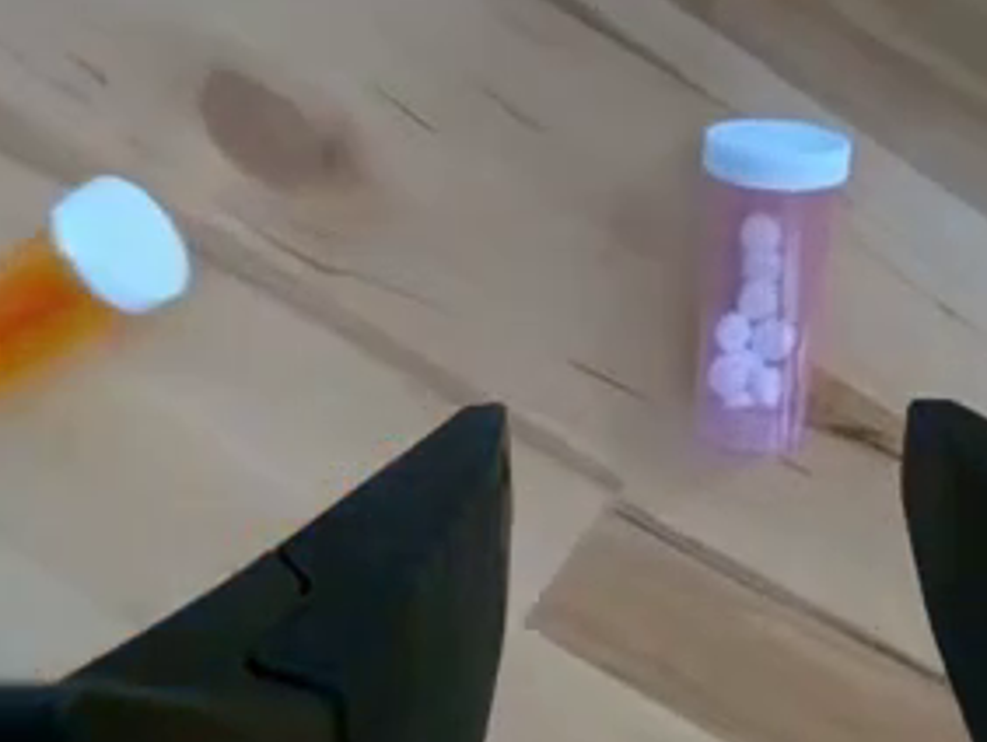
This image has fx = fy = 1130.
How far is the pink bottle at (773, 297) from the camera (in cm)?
23.5
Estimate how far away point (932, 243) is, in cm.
22.2
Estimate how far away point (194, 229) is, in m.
0.23
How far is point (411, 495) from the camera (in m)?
0.08
